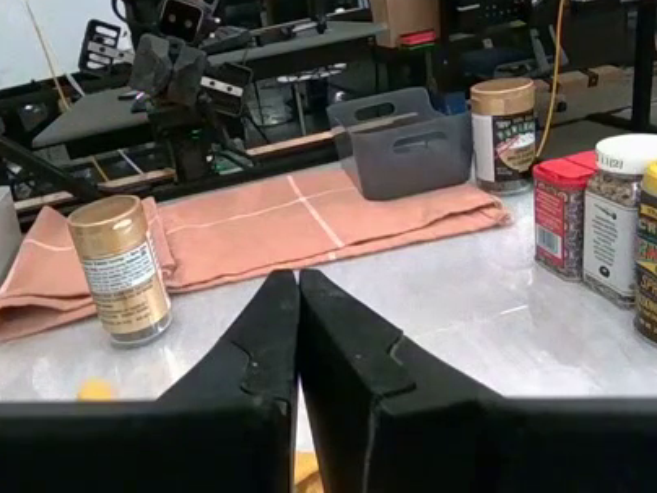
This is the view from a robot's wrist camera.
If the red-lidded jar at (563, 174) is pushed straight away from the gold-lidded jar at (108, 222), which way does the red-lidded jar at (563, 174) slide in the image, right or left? Right.
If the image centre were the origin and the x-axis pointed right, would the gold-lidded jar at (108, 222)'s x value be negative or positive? Negative.
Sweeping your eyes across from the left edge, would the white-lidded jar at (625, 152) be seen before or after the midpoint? After.
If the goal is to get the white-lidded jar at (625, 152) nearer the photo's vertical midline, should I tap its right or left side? Right.
